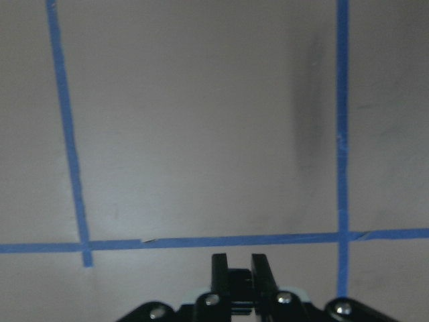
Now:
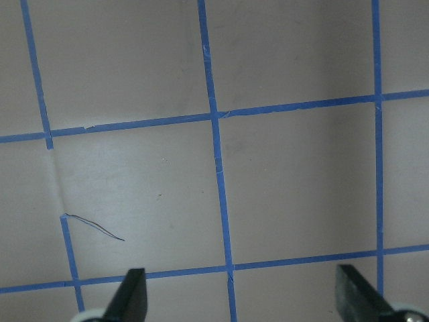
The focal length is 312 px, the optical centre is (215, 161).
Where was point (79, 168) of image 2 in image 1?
[129, 296]
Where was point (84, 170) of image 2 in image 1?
[137, 300]
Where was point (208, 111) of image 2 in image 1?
[335, 230]
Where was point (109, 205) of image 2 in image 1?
out of view
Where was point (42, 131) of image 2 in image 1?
[77, 241]
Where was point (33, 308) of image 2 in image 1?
out of view
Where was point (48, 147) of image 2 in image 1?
[85, 265]
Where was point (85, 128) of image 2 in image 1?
[142, 242]
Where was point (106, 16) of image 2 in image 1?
[191, 78]
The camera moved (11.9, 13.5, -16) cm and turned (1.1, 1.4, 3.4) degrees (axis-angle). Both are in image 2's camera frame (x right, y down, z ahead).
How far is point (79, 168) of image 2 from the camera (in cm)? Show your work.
Match in image 1: (129, 296)
Lens distortion: small
Corrected for the turn = (129, 296) rotated by (-1.1, -1.4, -3.4) degrees = (128, 309)
Parallax in y = 309 - 168 = 141 px
Pixels from centre = 309 - 161 = 148 px
Depth = (focal length * move down - pixels from centre * move ahead) / parallax = (312 * 13.5 - 148 * (-16)) / 141 = (4212 - (-2368)) / 141 = 6580 / 141 = 46.7 cm
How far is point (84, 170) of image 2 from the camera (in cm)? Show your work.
Match in image 1: (137, 300)
Lens distortion: small
Corrected for the turn = (137, 300) rotated by (-1.1, -1.4, -3.4) degrees = (137, 313)
Parallax in y = 313 - 170 = 143 px
Pixels from centre = 313 - 161 = 152 px
Depth = (focal length * move down - pixels from centre * move ahead) / parallax = (312 * 13.5 - 152 * (-16)) / 143 = (4212 - (-2432)) / 143 = 6644 / 143 = 46.5 cm
